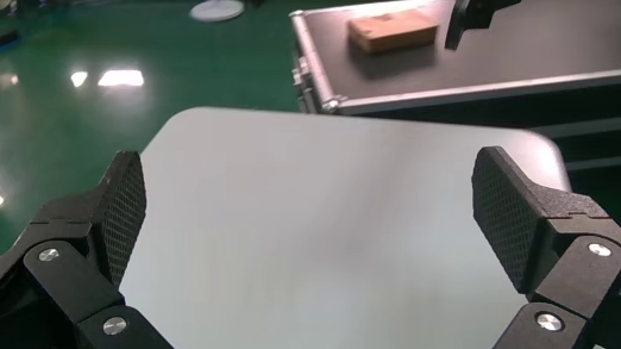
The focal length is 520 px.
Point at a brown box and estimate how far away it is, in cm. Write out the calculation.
Pixel: (380, 33)
Opposite edges: (350, 38), (438, 24)
Size in the image = sqrt((438 - 350)**2 + (38 - 24)**2) = 89 px
True size ~ 28.0 cm
Distance from the camera = focal length * true size / size in the image = 520 * 28.0 / 89 = 163.6 cm
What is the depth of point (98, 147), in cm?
208.4
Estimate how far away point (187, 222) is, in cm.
65.2
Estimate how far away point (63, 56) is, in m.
2.799
